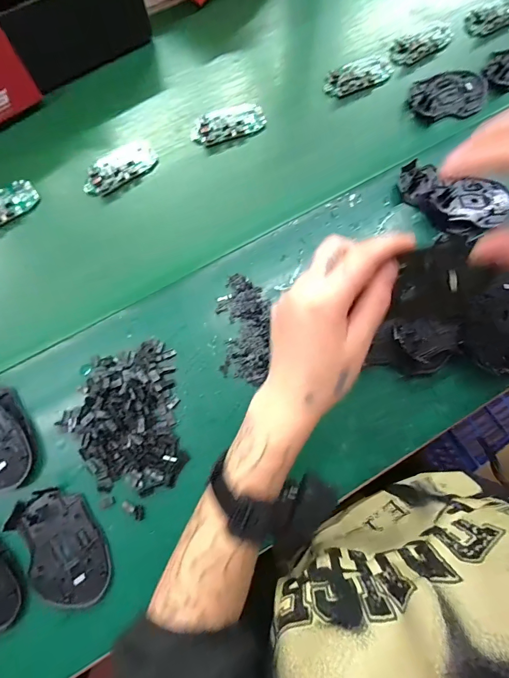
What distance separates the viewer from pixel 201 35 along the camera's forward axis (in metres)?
0.558

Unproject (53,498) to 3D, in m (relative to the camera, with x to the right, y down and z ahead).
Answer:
(-0.204, 0.162, 0.354)

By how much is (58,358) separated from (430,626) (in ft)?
1.292

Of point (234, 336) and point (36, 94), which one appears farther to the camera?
point (36, 94)

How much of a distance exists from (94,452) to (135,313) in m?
0.155

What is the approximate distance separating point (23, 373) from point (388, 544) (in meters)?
0.401

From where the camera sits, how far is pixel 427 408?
390 millimetres

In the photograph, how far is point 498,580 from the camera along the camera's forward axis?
0.671ft

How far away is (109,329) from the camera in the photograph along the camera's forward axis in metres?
0.399

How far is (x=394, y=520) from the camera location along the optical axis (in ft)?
1.103

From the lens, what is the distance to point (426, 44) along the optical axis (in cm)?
50.1

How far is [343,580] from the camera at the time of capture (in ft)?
0.813

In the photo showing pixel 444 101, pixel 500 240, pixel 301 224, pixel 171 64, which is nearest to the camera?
pixel 500 240

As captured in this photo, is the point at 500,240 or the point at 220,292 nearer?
the point at 500,240

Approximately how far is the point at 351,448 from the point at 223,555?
0.183 meters

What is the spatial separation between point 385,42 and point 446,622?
26.24 inches

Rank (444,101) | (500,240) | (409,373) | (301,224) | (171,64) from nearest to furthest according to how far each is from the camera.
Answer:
(500,240) < (409,373) < (301,224) < (444,101) < (171,64)

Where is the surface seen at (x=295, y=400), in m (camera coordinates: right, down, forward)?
(0.028, 0.042, 0.242)

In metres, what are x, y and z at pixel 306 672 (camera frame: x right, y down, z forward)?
(0.029, 0.184, 0.193)

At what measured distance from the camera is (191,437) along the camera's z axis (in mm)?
373

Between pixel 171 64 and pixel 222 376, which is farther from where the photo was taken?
pixel 171 64

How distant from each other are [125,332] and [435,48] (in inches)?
22.76

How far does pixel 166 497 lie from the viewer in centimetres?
36.1
